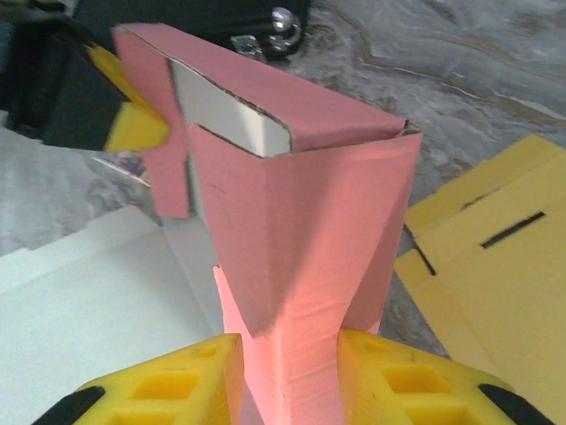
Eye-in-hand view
- Judging by depth only, is the spot at pixel <379, 213> nearer to the viewer than the spot at pixel <31, 158>? Format: JSON
- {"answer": true}
- Where along the depth axis is the spot at pixel <422, 271>, counting from the camera? [inches] Format: JSON
- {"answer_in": 11.3}
- please estimate depth for the spot at pixel <363, 378>
[inches] Format: JSON
- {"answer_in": 2.6}
- Nearer to camera: the spot at pixel <400, 100>, or the spot at pixel <192, 182>? Format: JSON
- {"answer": "spot at pixel <192, 182>"}
- Guess how far the spot at pixel <507, 62> is from the lens. [inches] Format: JSON
- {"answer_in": 13.0}
